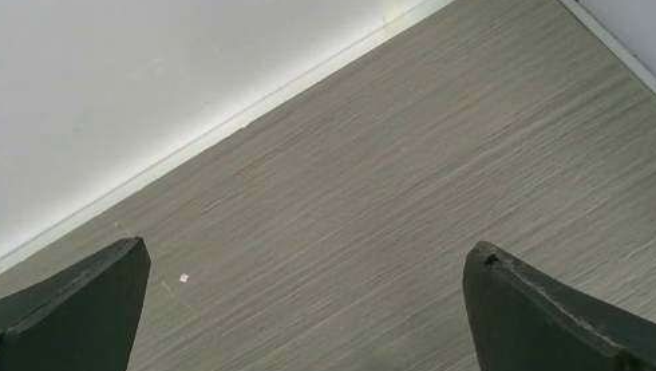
lens-to-point (x=581, y=216) distance: 42.0 cm
range delta point (x=273, y=137) minus point (x=631, y=218): 11.5 cm
depth at point (x=335, y=118): 51.3 cm
point (x=402, y=298) camera depth: 43.2 cm
camera depth of point (x=80, y=3): 40.3 cm
distance between point (x=80, y=3) and point (x=624, y=332): 41.3 cm
